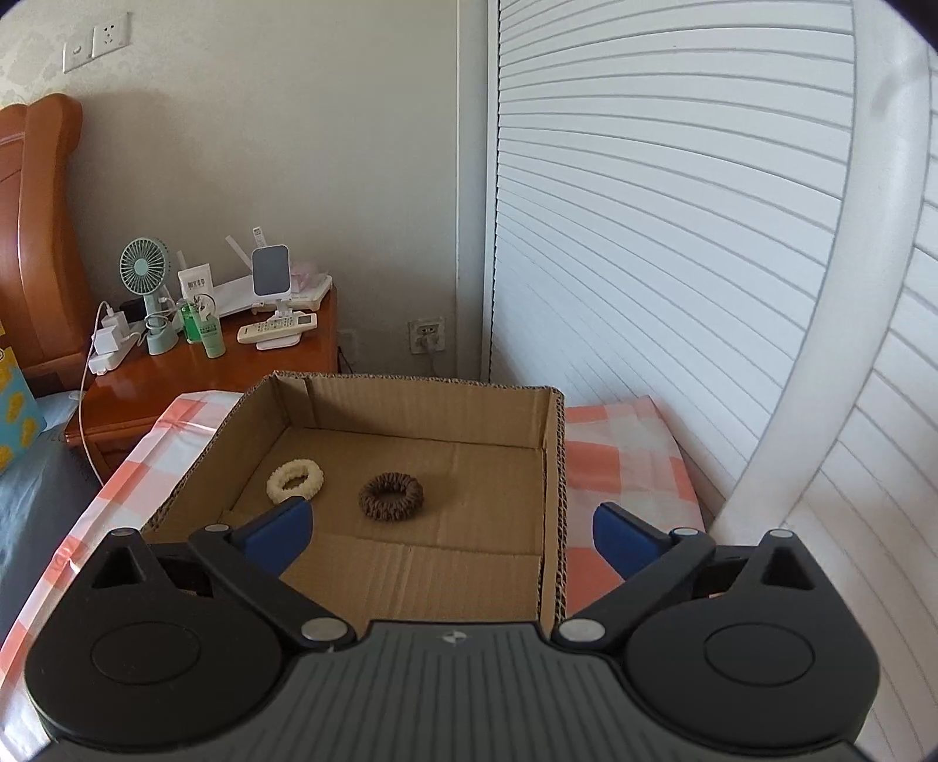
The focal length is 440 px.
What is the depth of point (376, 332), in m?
1.02
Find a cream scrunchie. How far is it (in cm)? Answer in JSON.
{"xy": [295, 482], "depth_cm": 33.8}
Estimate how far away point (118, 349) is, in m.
0.63
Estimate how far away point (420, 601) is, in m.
0.26
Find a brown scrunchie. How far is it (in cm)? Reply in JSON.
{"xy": [391, 497], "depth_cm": 32.6}
